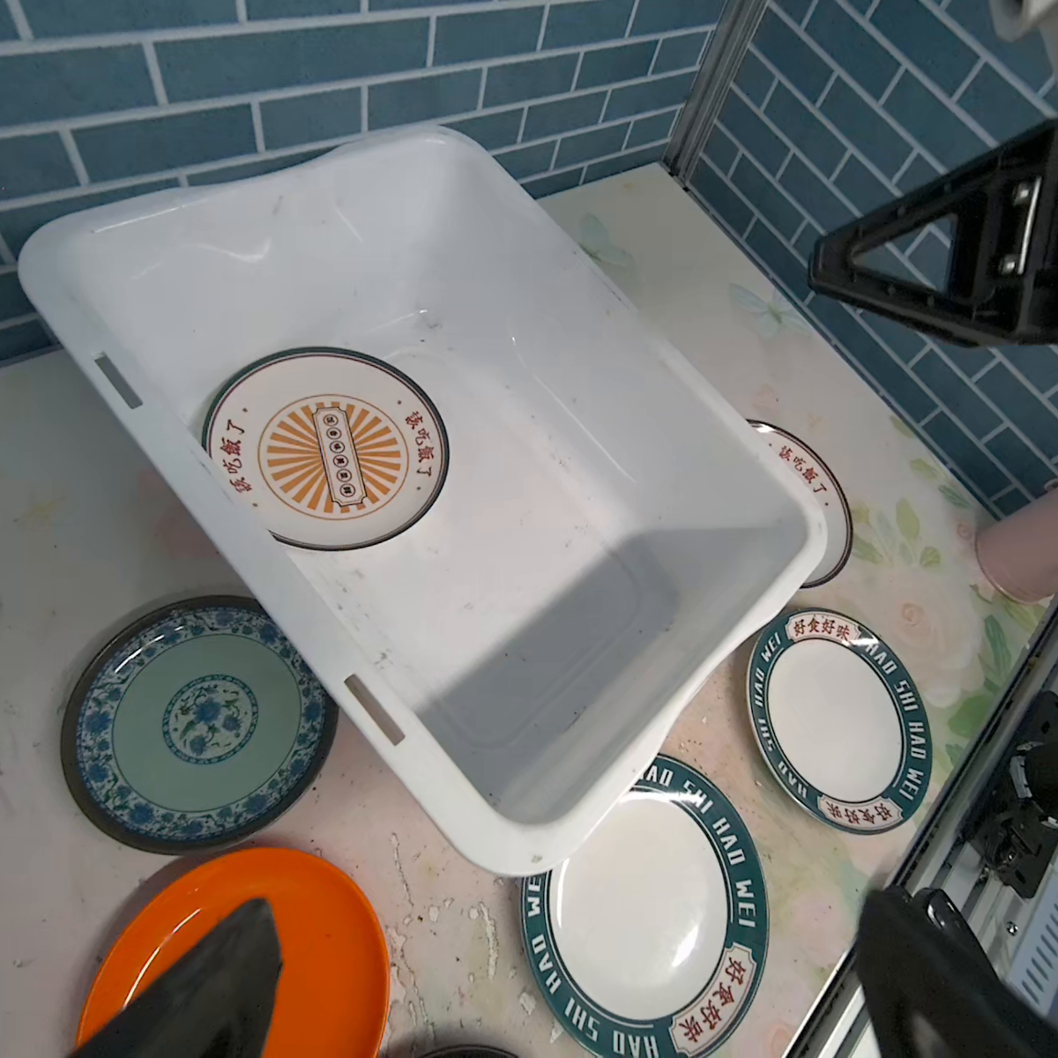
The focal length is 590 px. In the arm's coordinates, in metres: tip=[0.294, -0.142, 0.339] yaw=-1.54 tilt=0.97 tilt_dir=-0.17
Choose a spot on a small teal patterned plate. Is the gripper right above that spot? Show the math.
Small teal patterned plate: at (197, 733)
Where the gripper would land: (412, 916)
Gap right in the image ≈ -0.145 m
Gap up in the image ≈ 0.099 m
Image right, in the arm's axes = (cos(yaw), sin(yaw)) = (cos(-1.54), sin(-1.54)) = (0.031, -1.000)
Image up, in the arm's axes = (-sin(yaw), cos(yaw)) = (1.000, 0.031)
Move = gap right · image right + gap up · image up = -0.145 · (0.031, -1.000) + 0.099 · (1.000, 0.031) = (0.095, 0.148) m
Goal = tip + move = (0.294, -0.142) + (0.095, 0.148) = (0.389, 0.006) m
Length of the move = √(0.095² + 0.148²) = 0.176 m
Lined up (within 0.02 m)? 0.176 ≥ 0.02, so no
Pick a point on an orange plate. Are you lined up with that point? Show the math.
Orange plate: at (332, 989)
Where the gripper would land: (412, 916)
Gap right in the image ≈ -0.041 m
Gap up in the image ≈ -0.035 m
Image right, in the arm's axes = (cos(yaw), sin(yaw)) = (cos(-1.54), sin(-1.54)) = (0.031, -1.000)
Image up, in the arm's axes = (-sin(yaw), cos(yaw)) = (1.000, 0.031)
Move = gap right · image right + gap up · image up = -0.041 · (0.031, -1.000) + (-0.035) · (1.000, 0.031) = (-0.036, 0.040) m
Goal = tip + move = (0.294, -0.142) + (-0.036, 0.040) = (0.258, -0.102) m
Length of the move = √((-0.036)² + 0.040²) = 0.054 m
Lined up (within 0.02 m)? 0.054 ≥ 0.02, so no
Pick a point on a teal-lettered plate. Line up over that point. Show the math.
Teal-lettered plate: at (650, 912)
Where the gripper would land: (412, 916)
Gap right in the image ≈ 0.160 m
Gap up in the image ≈ 0.000 m
Image right, in the arm's axes = (cos(yaw), sin(yaw)) = (cos(-1.54), sin(-1.54)) = (0.031, -1.000)
Image up, in the arm's axes = (-sin(yaw), cos(yaw)) = (1.000, 0.031)
Move = gap right · image right + gap up · image up = 0.160 · (0.031, -1.000) + 0.000 · (1.000, 0.031) = (0.005, -0.160) m
Goal = tip + move = (0.294, -0.142) + (0.005, -0.160) = (0.299, -0.302) m
Length of the move = √(0.005² + (-0.160)²) = 0.160 m
Lined up before the move (within 0.02 m)? 0.160 ≥ 0.02, so no
